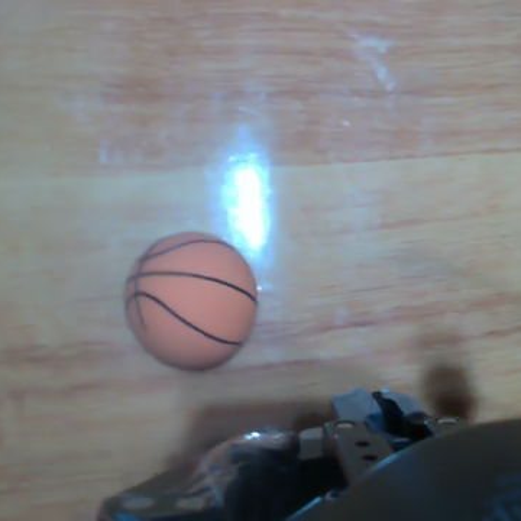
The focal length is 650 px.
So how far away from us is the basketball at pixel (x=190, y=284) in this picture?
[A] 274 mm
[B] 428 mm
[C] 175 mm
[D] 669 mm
A
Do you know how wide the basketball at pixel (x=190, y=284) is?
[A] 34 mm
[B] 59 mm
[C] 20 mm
B
